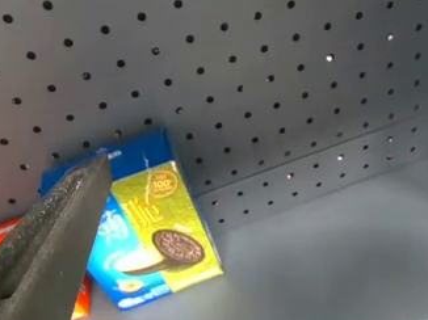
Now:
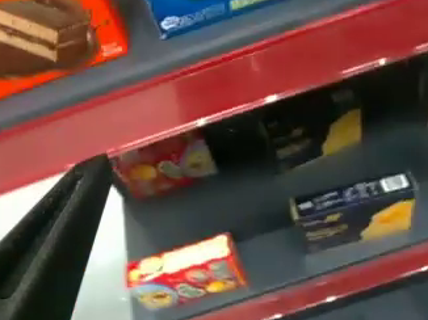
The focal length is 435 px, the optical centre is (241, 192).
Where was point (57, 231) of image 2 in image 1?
on the gripper
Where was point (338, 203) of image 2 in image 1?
out of view
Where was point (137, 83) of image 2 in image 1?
out of view
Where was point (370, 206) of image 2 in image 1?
out of view
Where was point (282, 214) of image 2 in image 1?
out of view
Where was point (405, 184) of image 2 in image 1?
out of view
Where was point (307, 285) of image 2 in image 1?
out of view
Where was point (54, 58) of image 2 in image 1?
out of view
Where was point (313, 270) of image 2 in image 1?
out of view
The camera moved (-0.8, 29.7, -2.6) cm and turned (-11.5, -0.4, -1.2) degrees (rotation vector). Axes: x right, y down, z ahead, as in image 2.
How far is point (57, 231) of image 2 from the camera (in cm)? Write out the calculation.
Match in image 1: it moves with the camera, so can't triangulate
Depth ≈ 9.4 cm
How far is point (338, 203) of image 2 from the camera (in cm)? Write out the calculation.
Match in image 1: out of view, so can't triangulate
Depth ≈ 56.4 cm
